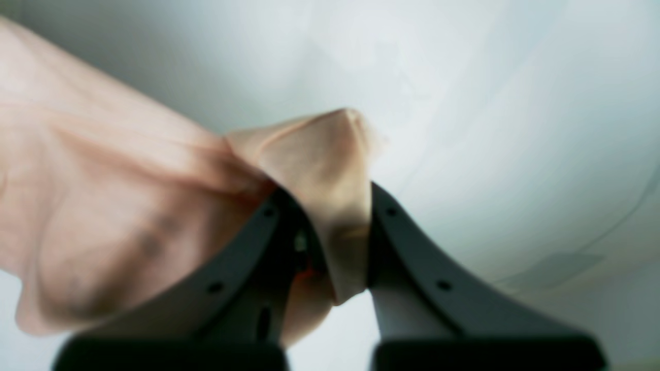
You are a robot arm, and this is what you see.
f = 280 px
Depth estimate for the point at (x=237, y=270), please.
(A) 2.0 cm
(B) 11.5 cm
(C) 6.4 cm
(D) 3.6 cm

C

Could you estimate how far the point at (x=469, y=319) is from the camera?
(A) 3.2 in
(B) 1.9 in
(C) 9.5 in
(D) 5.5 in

B

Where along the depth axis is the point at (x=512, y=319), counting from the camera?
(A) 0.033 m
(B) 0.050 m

B

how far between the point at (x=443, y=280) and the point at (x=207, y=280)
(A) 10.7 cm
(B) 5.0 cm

B

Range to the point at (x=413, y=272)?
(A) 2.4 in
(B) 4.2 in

A

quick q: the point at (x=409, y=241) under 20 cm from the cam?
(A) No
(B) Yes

B

